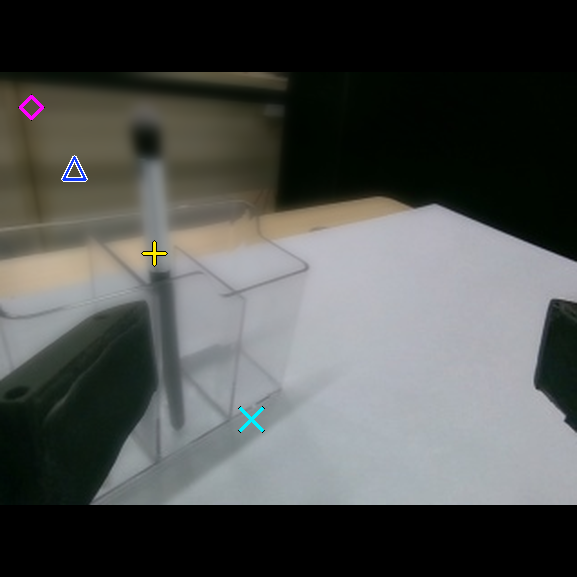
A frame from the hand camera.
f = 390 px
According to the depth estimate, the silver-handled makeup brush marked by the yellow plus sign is 0.13 m from the camera.
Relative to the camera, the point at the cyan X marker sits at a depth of 0.22 m.
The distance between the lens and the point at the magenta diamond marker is 1.17 m.
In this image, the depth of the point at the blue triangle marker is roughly 1.33 m.
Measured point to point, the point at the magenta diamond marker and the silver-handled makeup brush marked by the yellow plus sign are 1.35 m apart.
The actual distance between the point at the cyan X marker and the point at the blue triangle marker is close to 1.39 m.
